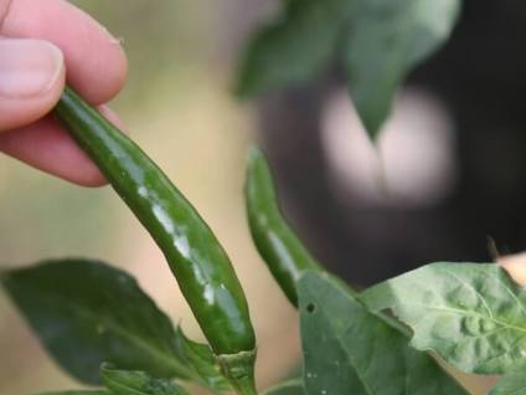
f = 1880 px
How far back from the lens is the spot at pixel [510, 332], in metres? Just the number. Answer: 0.34
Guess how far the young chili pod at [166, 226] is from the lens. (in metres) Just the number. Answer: 0.38
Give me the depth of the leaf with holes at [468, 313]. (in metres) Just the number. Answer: 0.34
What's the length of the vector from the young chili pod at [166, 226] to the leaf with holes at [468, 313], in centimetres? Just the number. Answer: 7
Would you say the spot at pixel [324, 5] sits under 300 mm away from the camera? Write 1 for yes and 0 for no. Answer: 0
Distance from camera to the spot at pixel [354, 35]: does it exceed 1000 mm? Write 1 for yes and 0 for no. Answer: 0
